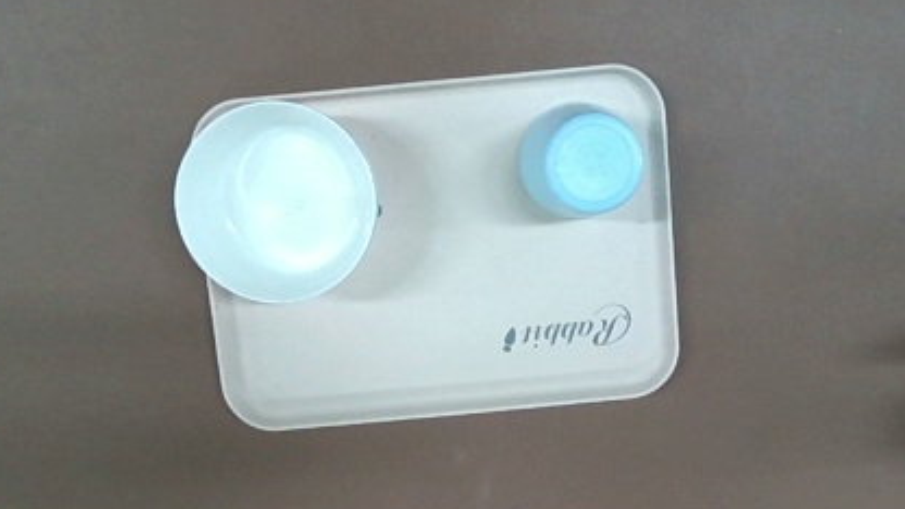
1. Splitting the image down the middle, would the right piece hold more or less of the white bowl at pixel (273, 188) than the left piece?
less
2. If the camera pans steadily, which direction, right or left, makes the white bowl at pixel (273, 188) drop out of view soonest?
right
